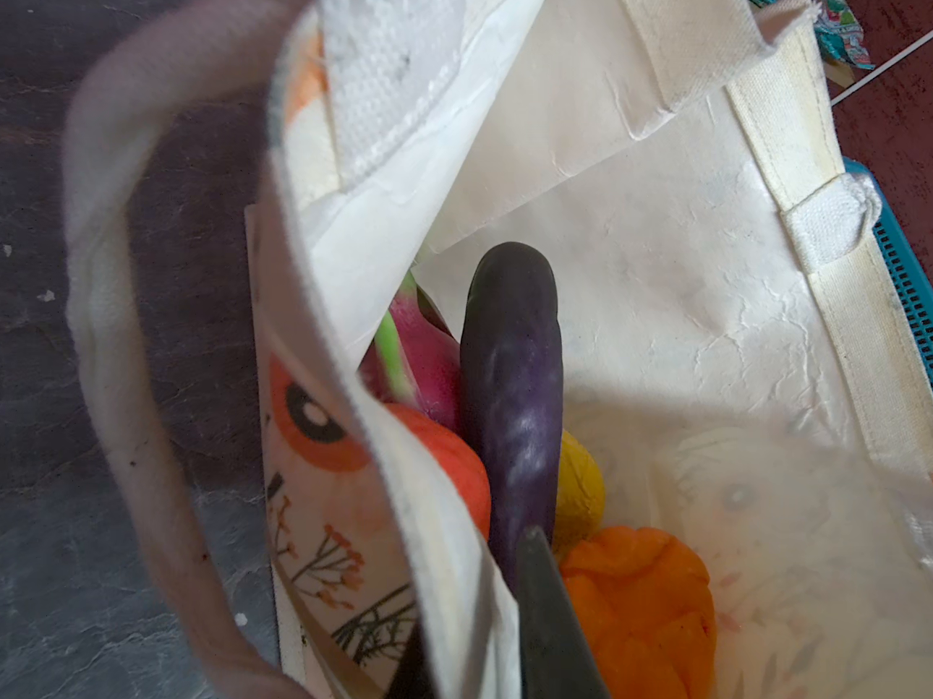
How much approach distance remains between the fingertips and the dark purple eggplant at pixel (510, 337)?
12.5 cm
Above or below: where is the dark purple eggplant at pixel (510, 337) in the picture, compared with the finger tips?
above
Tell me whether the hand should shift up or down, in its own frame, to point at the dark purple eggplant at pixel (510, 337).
down
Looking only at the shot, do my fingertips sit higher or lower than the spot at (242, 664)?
higher
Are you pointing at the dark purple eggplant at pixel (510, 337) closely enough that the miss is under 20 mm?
no
